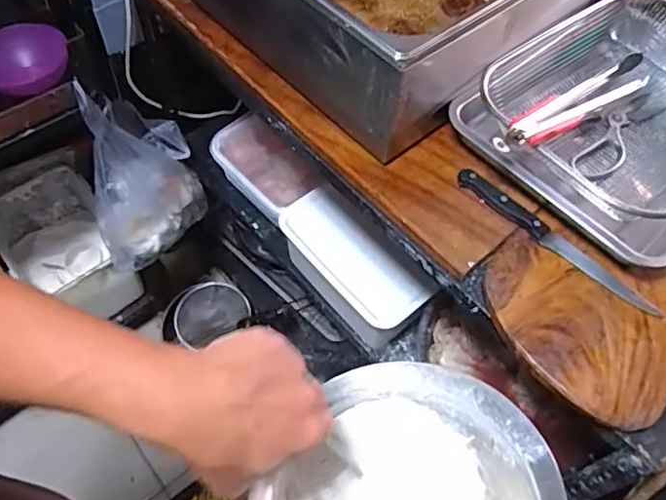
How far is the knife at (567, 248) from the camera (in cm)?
64.2
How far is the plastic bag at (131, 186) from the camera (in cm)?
104.6
